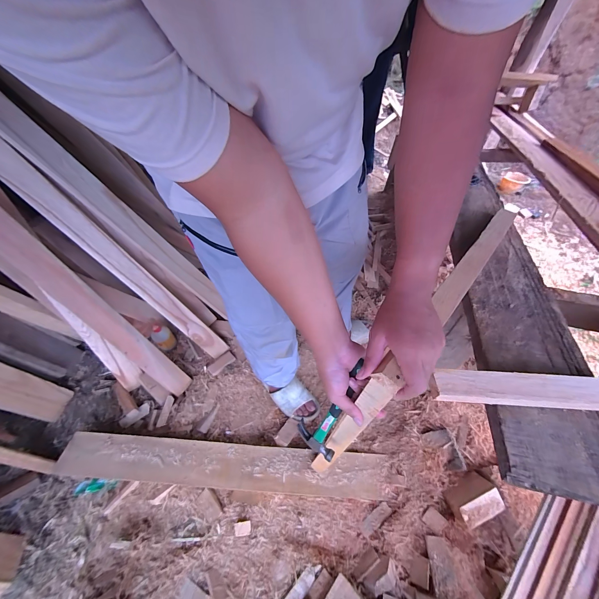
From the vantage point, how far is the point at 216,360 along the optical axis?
1.068m

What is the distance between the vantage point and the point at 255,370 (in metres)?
0.825

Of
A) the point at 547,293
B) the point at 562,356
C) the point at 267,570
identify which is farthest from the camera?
the point at 267,570

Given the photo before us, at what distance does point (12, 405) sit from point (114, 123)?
103.2 centimetres

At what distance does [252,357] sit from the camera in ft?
2.437

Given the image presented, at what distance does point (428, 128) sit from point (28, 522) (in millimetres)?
1341

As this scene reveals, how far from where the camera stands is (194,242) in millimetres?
441

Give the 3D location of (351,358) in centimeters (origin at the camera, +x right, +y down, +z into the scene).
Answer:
(8.4, 9.5, 41.1)

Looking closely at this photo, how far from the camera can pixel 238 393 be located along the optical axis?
0.988 m

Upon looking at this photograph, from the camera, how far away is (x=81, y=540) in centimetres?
73.5

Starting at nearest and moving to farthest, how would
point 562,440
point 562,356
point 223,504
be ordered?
point 562,440
point 562,356
point 223,504

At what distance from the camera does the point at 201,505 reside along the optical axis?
768 mm

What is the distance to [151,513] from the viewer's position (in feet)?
2.516

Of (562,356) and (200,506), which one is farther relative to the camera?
(200,506)

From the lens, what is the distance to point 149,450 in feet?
2.628

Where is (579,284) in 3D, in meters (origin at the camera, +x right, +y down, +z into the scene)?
(2.199, -0.117, 2.017)

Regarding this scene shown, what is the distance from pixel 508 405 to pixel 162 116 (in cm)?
52.1

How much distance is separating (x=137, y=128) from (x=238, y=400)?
3.092 feet

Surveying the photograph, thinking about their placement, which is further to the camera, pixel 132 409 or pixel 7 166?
pixel 132 409

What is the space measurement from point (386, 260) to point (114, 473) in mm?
1485

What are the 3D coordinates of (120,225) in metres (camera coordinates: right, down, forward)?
(-0.590, -0.245, 0.846)

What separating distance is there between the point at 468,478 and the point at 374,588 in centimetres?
36.8

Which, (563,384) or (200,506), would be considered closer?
(563,384)
